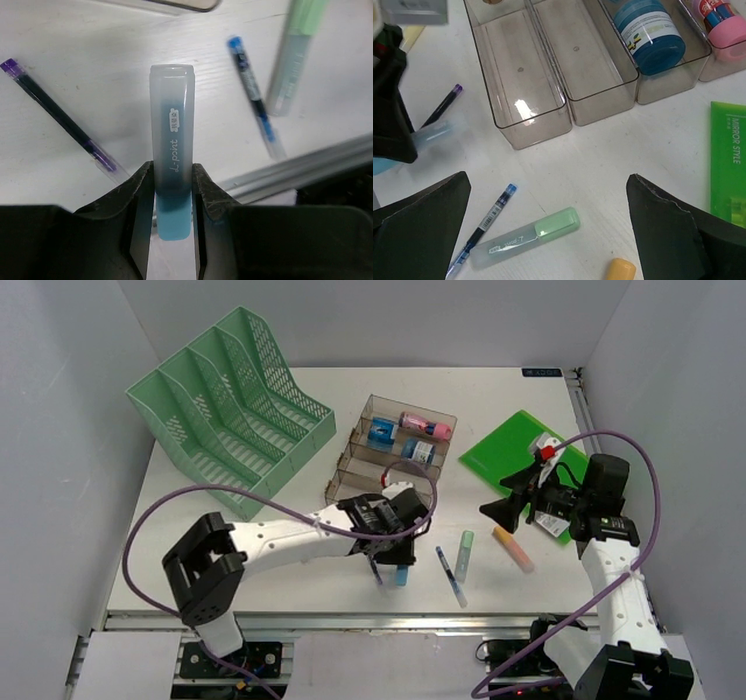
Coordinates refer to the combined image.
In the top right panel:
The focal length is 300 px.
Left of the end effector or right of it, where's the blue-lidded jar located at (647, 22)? Right.
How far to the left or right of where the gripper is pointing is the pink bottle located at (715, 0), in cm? 18.6 centimetres to the right.
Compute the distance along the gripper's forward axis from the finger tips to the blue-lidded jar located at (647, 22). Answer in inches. ~8.8 inches.
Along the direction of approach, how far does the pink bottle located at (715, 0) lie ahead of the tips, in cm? ~27.1 centimetres.
